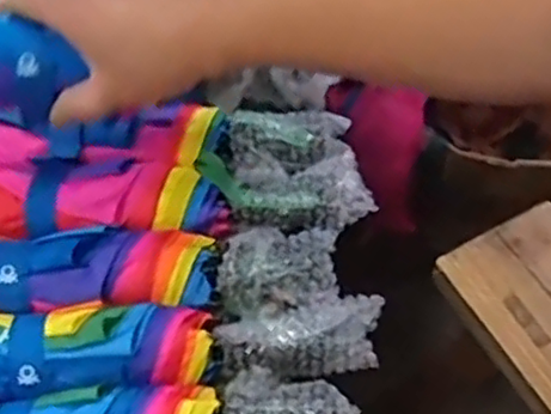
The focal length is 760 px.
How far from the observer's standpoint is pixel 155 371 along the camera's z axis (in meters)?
0.449

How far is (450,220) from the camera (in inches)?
40.08

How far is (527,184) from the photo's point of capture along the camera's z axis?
3.111 ft

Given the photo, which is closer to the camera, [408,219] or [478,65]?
[478,65]

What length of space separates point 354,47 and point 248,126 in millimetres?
170

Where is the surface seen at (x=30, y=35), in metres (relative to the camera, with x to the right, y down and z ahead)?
(-0.137, -0.097, 0.449)

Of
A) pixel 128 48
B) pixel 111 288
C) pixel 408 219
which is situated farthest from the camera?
pixel 408 219

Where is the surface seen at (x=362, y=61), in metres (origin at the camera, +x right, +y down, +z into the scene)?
(0.047, -0.076, 0.397)

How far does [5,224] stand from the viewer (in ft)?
1.682

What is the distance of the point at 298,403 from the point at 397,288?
2.161 feet

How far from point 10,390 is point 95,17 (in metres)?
0.216

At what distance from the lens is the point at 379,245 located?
1.062m

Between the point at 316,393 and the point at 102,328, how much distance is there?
0.128 metres

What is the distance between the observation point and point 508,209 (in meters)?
0.978

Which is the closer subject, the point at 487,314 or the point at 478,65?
the point at 478,65

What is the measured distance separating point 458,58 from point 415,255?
2.265ft

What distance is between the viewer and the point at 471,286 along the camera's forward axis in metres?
0.694

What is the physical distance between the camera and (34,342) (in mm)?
464

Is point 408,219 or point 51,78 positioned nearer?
point 51,78

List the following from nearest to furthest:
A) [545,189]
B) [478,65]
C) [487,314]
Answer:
[478,65] → [487,314] → [545,189]

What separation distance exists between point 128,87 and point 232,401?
18.8 cm

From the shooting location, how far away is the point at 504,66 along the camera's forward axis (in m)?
0.380

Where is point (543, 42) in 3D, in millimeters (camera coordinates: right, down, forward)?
(133, -82, 367)
